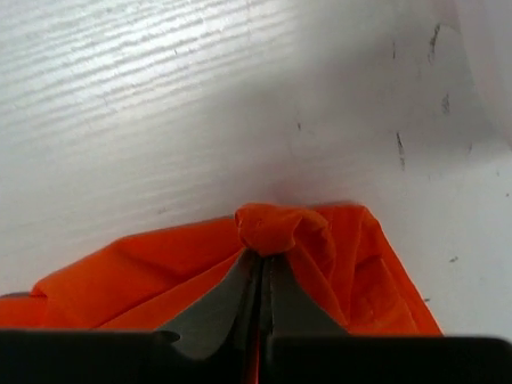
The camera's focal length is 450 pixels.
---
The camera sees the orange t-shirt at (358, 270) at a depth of 0.179m.
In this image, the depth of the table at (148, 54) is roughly 0.162m.
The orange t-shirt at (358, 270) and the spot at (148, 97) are 0.105m apart.
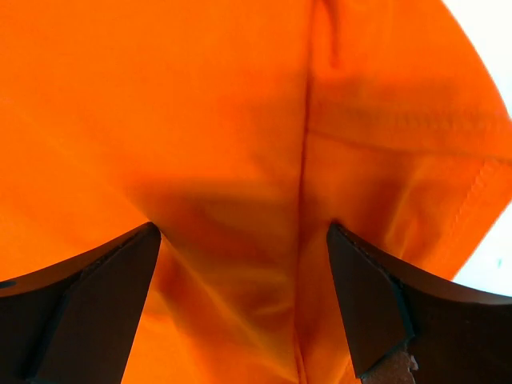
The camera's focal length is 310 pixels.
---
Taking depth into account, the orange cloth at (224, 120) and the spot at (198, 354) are 0.128m apart.
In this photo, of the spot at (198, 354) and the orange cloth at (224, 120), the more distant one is the spot at (198, 354).
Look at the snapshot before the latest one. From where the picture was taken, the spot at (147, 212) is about 0.175m away.
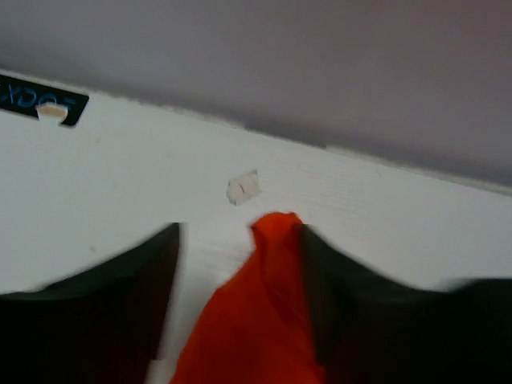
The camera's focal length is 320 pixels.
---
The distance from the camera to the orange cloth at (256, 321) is 0.189m.
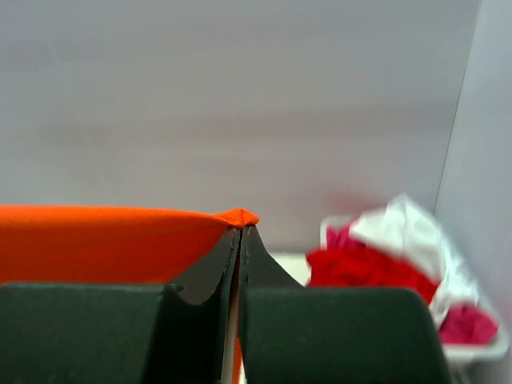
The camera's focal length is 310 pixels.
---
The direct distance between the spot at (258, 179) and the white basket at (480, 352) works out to 0.510m.
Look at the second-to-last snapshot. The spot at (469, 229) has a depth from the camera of 0.249m.
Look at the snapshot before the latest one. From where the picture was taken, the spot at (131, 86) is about 0.269m away.
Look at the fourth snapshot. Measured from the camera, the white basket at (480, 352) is 0.445m away.
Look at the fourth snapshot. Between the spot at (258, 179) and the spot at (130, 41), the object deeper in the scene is the spot at (258, 179).
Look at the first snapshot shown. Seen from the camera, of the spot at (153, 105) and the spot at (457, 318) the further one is the spot at (457, 318).
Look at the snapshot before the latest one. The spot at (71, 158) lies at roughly 0.255m from the camera.
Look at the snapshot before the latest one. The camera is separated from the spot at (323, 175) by 0.259m.
